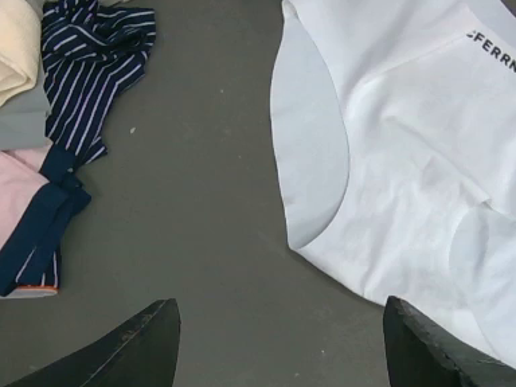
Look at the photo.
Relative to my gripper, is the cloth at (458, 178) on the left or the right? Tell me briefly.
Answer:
Going by the photo, right.
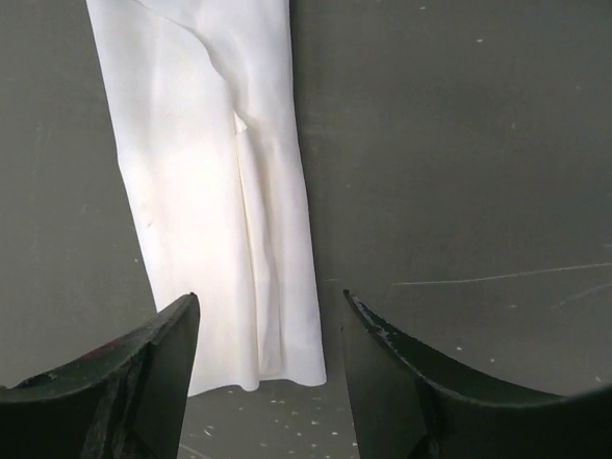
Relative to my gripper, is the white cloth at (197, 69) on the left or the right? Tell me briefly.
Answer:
Going by the photo, left.
